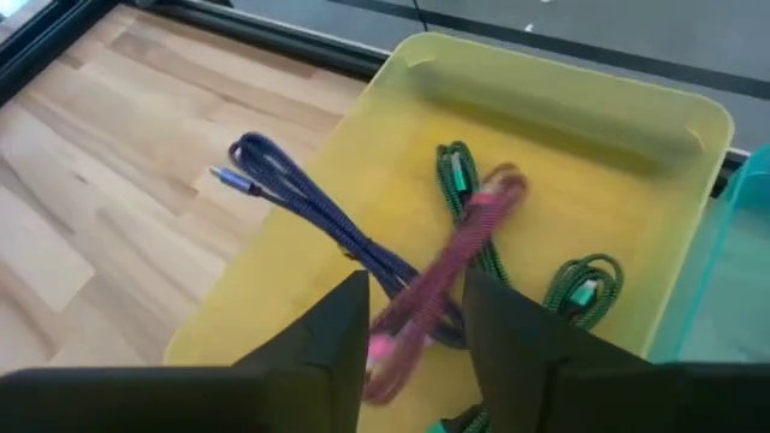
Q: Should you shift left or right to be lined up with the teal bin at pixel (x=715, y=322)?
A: right
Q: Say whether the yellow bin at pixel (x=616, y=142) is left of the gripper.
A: No
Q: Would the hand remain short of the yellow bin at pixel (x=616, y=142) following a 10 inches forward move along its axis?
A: No
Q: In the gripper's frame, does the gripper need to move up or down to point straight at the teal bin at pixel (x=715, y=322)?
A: down
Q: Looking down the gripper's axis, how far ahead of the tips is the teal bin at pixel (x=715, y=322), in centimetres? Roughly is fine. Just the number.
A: 7
